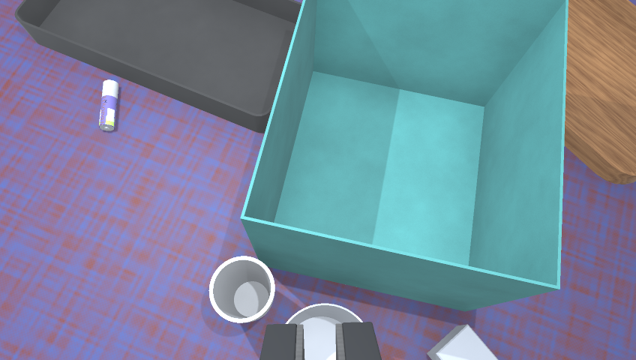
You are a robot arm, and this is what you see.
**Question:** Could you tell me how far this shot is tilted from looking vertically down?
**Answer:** ~20°

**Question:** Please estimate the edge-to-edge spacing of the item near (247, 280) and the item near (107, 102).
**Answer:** ~19.5 cm

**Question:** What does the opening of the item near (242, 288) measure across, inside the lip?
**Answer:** ~4.2 cm

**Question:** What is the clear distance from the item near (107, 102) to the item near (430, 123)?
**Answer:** ~17.2 cm

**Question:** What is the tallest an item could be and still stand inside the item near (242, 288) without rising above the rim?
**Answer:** ~7.2 cm

